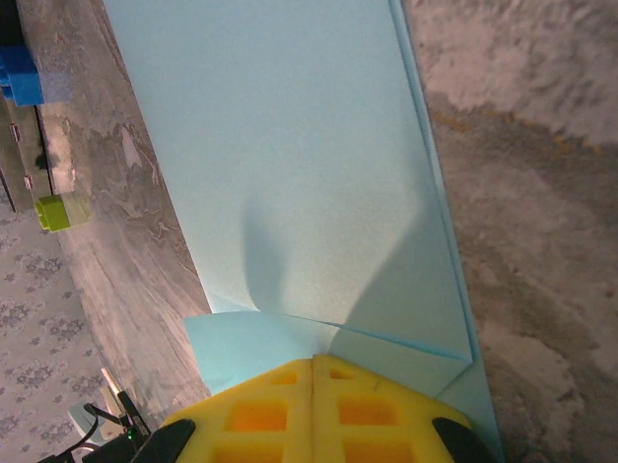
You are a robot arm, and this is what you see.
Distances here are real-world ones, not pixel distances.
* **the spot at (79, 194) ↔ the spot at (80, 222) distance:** 55 mm
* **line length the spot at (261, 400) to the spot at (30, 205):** 504 mm
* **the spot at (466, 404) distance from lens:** 63 mm
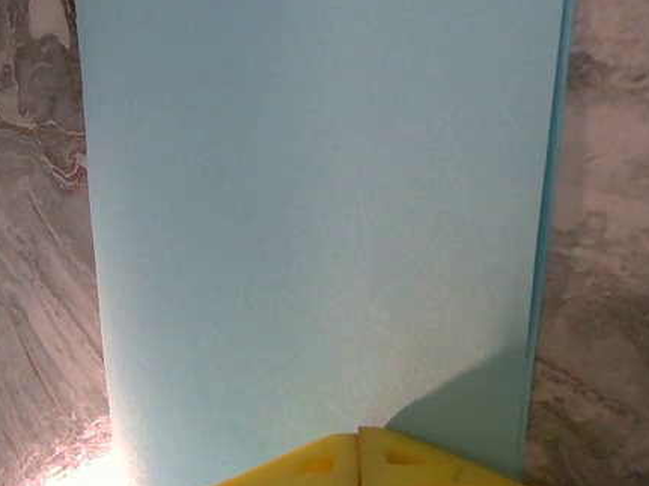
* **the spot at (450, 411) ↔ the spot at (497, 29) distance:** 51 mm
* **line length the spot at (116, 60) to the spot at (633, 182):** 104 mm
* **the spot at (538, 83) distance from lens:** 64 mm
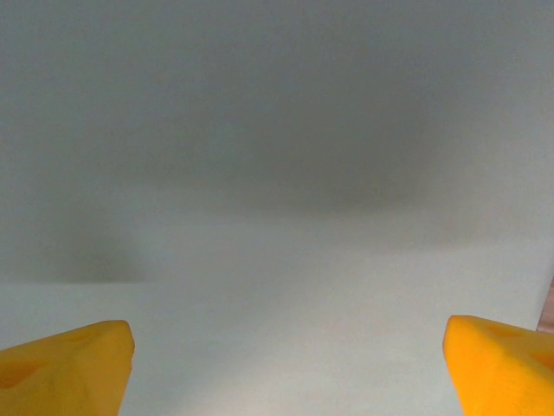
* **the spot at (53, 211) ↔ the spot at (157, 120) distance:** 42 mm
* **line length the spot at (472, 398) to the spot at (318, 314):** 51 mm
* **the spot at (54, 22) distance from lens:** 79 mm
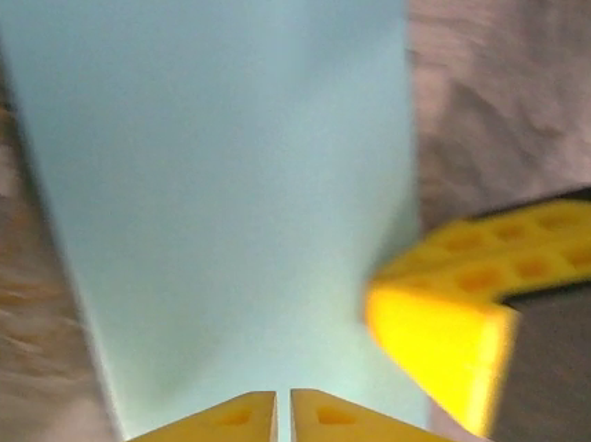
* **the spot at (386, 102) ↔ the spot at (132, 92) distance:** 69 mm
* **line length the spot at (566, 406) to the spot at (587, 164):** 147 mm
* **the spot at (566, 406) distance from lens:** 120 mm
